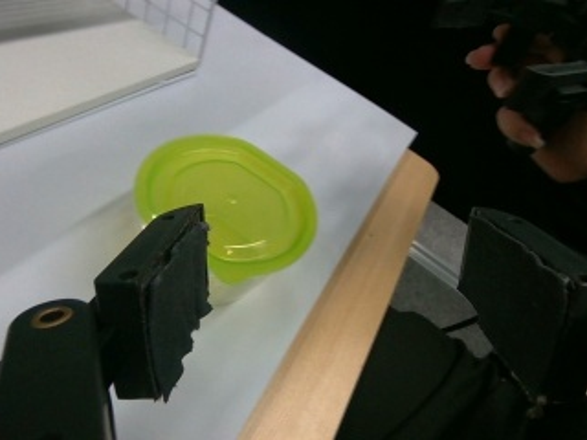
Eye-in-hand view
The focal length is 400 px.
Q1. What's the range from the camera to the spot at column 46, row 259? Use a full sentence.
A1. The estimated depth of the spot at column 46, row 259 from the camera is 227 millimeters.

Q2. Between the spot at column 48, row 103 and the spot at column 46, row 259, what's the distance? Use a full sentence.
A2. The spot at column 48, row 103 and the spot at column 46, row 259 are 129 millimeters apart.

Q3. In terms of depth, which comes first from the camera: the spot at column 118, row 136 or the spot at column 452, row 176? Use a full sentence.
A3. Out of the spot at column 118, row 136 and the spot at column 452, row 176, closest to the camera is the spot at column 118, row 136.

Q4. What depth does the camera see the spot at column 48, row 103 at? Use a full sentence.
A4. The distance from the camera to the spot at column 48, row 103 comes out to 290 millimeters.

Q5. camera to the spot at column 554, row 395 distance pls
Use a full sentence.
A5. The estimated depth of the spot at column 554, row 395 from the camera is 74 millimeters.

Q6. Report the depth value at the spot at column 569, row 70. Use a full sentence.
A6. The spot at column 569, row 70 sits 193 millimeters from the camera.

